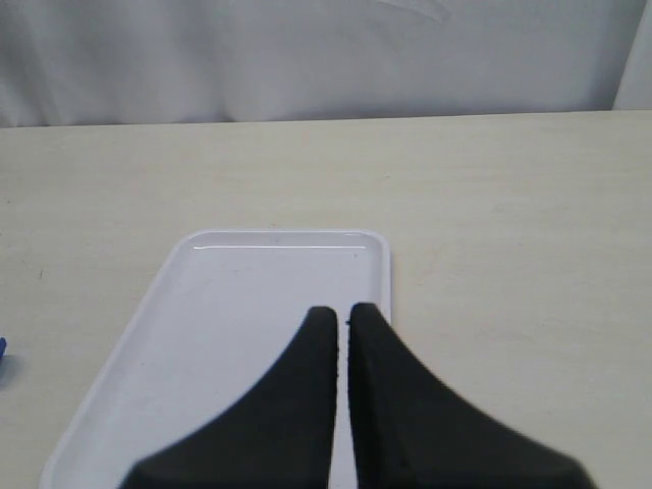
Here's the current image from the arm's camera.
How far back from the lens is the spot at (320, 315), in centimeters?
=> around 10.9 centimeters
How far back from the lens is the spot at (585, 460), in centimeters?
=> around 27.6 centimeters
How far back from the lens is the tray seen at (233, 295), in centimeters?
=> around 40.7 centimeters
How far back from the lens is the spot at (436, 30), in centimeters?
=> around 60.2 centimeters
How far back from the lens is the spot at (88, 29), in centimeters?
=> around 65.1 centimeters
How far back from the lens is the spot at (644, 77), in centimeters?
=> around 60.3 centimeters
